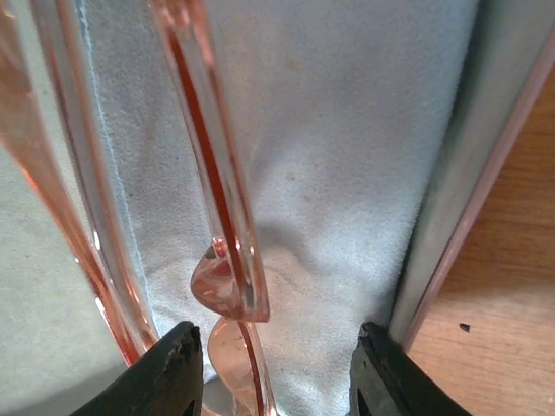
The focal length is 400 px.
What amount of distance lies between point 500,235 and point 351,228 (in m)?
0.027

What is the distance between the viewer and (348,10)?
6.0 cm

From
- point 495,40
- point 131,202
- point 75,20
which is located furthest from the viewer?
point 131,202

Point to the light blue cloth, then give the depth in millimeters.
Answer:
(354,112), 68 millimeters

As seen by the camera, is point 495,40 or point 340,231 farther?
point 340,231

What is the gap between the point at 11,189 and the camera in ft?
0.310

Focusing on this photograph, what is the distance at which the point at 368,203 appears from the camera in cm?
7.7

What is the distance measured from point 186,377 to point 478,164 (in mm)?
70

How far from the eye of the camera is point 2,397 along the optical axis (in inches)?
4.75

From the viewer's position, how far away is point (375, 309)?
92 millimetres

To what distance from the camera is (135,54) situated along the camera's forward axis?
0.077m

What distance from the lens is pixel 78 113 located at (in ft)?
0.289

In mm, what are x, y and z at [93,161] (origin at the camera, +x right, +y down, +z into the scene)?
(-45, -11, 95)

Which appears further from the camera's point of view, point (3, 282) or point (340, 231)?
point (3, 282)

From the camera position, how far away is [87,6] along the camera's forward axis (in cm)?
7.3

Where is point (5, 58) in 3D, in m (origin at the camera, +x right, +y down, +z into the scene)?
(-0.057, -0.031, 0.080)

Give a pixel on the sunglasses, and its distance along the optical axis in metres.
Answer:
[216, 193], 0.090 metres

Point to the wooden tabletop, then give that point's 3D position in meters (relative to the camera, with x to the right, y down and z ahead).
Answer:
(536, 294), at (0.050, 0.017, 0.077)

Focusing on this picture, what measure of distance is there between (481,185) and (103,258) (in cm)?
9.7

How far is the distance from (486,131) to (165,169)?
65mm
